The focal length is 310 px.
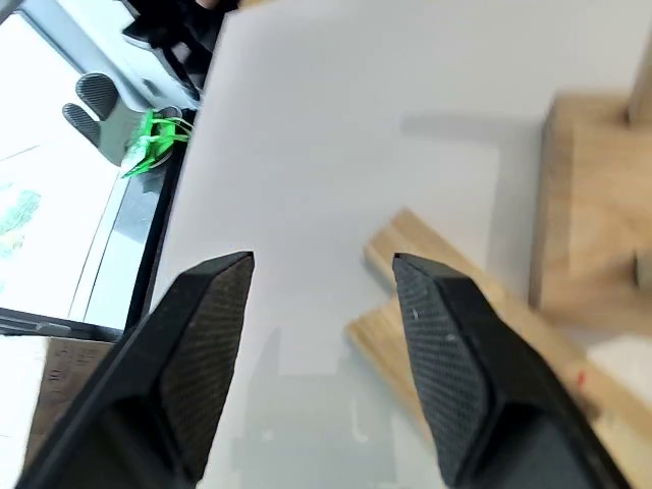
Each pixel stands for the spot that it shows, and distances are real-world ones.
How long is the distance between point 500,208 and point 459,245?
0.033m

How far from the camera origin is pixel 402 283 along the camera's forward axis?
0.093 meters

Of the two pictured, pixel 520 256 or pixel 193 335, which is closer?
pixel 193 335

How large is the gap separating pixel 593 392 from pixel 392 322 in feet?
0.297

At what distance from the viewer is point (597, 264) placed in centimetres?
14.6

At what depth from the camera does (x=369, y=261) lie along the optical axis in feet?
0.660

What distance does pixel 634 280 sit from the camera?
5.50 inches

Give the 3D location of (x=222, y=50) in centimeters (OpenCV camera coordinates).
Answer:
(-12.7, -25.4, 39.0)

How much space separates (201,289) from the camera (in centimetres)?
6.9

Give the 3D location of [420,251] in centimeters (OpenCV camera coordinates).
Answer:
(6.0, -0.1, 19.0)

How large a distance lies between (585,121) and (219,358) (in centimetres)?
22.4

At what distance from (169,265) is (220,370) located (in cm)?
21.5

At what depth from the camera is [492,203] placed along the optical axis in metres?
0.190

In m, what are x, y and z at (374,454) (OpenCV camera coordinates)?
(0.026, 0.103, 0.157)

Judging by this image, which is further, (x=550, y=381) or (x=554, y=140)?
(x=554, y=140)

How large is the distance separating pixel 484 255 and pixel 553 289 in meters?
0.038

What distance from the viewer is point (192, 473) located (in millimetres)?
63

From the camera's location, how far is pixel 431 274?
0.073 meters

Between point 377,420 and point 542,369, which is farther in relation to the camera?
point 377,420

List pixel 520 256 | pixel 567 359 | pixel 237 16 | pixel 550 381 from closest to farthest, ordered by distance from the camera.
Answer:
1. pixel 550 381
2. pixel 567 359
3. pixel 520 256
4. pixel 237 16

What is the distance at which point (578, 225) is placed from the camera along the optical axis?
0.155m

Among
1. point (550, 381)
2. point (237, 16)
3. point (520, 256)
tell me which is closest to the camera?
point (550, 381)

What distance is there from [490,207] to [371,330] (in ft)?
0.345
